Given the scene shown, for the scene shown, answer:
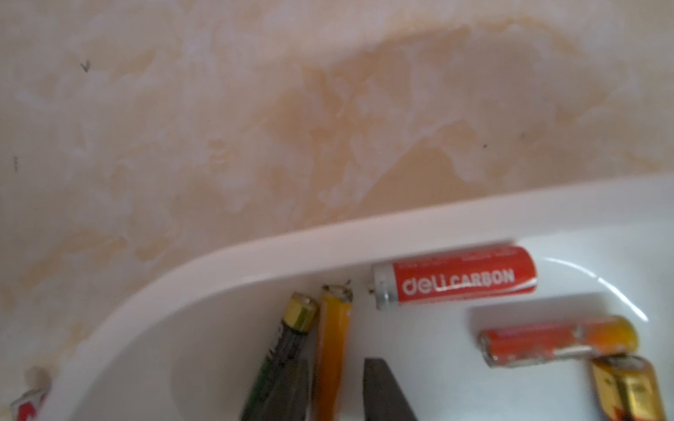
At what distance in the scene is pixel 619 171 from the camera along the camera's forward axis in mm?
106

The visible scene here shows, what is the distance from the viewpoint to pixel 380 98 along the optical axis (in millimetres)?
114

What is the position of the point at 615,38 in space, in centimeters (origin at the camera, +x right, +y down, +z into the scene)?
(10.1, -5.9, 10.9)

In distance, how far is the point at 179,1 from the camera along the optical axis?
0.403 ft

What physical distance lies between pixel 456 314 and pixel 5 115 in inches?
7.95

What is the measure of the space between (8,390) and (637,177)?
255 mm

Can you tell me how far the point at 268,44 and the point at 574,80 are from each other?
0.381 feet

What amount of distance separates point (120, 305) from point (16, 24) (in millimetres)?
126

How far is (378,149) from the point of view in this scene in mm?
113

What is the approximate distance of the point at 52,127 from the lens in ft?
0.409

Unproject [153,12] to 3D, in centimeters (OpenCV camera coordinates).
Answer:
(-7.8, -7.8, 12.4)

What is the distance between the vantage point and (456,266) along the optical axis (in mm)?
95

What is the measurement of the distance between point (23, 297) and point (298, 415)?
0.419 ft

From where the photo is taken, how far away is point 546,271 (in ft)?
0.339

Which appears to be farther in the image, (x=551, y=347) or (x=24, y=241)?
(x=24, y=241)

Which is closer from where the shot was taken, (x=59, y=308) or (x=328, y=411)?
(x=328, y=411)

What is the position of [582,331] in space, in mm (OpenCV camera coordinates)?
(77, 35, 94)

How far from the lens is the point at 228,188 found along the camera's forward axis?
117 mm

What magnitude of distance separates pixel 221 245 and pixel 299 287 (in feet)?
0.114

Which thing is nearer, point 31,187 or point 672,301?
point 672,301

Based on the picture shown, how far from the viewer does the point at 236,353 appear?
0.365 feet
